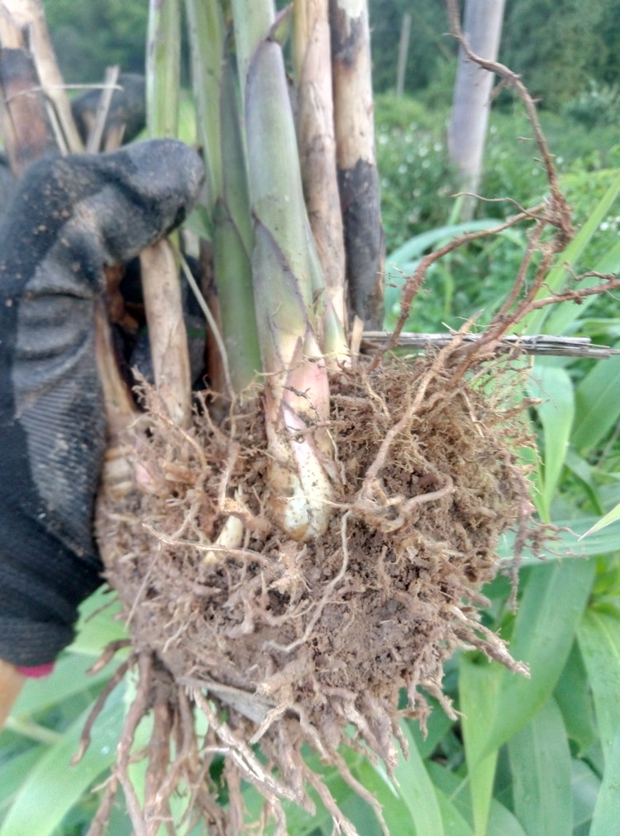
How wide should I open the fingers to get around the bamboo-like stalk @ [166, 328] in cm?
1.3 centimeters
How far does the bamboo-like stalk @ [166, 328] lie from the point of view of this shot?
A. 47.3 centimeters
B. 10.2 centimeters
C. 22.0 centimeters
C. 22.0 centimeters
